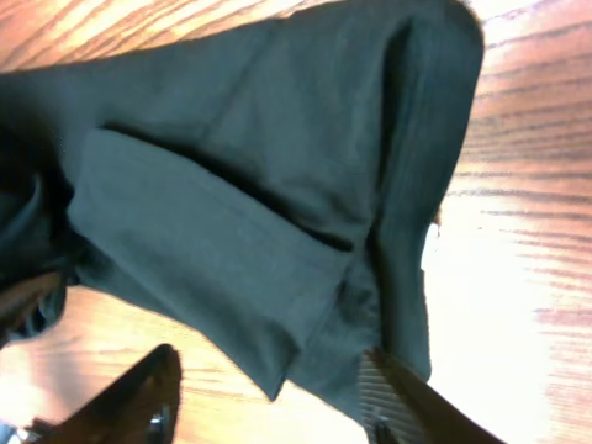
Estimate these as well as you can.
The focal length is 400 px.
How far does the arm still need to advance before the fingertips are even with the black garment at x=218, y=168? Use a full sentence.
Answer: The black garment at x=218, y=168 lies ahead of the gripper tips, along the gripper axis, by 0.129 metres.
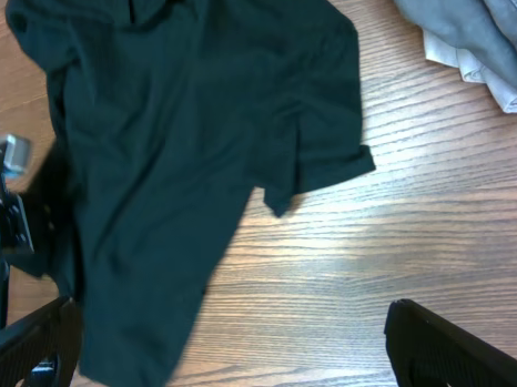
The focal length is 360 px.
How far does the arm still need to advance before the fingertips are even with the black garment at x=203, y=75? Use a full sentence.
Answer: The black garment at x=203, y=75 lies ahead of the gripper tips, along the gripper axis, by 0.359 metres.
